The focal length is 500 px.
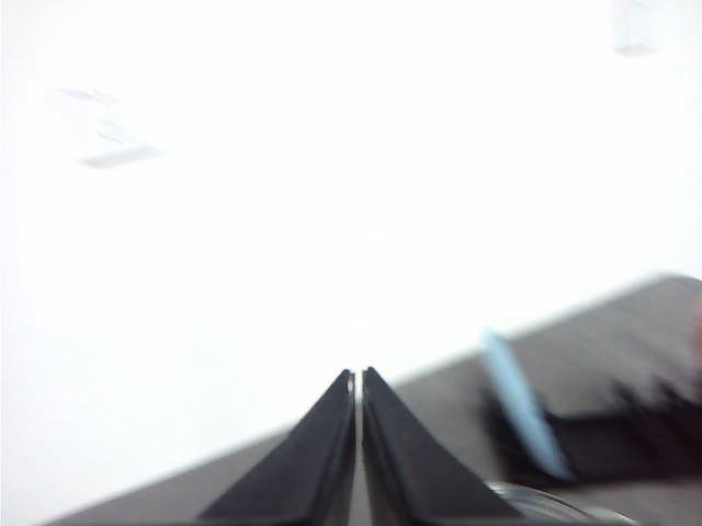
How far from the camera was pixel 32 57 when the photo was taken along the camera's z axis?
554 mm

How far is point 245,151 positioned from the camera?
686 mm

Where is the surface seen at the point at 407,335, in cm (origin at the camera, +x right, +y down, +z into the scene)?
(7.7, 13.3, 89.9)

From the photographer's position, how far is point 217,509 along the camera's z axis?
0.230 feet

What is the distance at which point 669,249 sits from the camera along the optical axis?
44.61 inches

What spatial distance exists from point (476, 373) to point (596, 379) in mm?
197

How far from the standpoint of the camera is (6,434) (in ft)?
2.198

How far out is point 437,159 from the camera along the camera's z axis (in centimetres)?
81.8

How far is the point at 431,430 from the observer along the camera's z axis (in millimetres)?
790

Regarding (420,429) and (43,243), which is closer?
(420,429)

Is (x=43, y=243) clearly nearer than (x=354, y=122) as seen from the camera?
Yes

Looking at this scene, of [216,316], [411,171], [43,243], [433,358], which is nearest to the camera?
[43,243]

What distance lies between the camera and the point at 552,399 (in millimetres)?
816

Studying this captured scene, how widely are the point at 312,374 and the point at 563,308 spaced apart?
0.550 metres

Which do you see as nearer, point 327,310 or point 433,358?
point 327,310

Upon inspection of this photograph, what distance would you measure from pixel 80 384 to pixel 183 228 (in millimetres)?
258

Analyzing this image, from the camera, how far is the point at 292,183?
0.728m

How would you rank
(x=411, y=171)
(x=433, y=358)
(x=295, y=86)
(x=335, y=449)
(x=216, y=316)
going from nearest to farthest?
(x=335, y=449) → (x=295, y=86) → (x=216, y=316) → (x=411, y=171) → (x=433, y=358)

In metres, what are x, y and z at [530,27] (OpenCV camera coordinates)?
(0.270, -0.383, 0.818)

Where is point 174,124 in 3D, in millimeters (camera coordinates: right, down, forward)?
(-243, -176, 639)

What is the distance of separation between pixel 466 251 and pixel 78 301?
0.613 meters

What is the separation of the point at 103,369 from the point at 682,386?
2.882 feet

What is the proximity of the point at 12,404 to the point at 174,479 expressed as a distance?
25.3 cm
